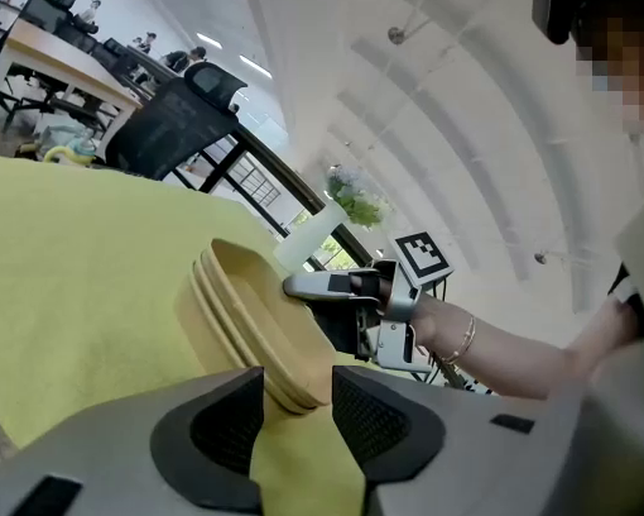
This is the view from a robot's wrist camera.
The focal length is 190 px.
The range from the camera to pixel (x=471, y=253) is 14.5 ft.
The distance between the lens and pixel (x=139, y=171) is 1.8 ft.
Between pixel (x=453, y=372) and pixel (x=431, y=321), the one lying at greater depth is pixel (x=453, y=372).
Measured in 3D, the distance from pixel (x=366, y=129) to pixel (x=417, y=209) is 8.0 ft.
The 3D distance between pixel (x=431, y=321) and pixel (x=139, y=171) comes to 3.4 ft.
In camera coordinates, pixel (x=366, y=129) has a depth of 13.6 ft.
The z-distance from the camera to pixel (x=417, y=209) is 16.4 ft.
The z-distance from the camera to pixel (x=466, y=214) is 12.5 ft.
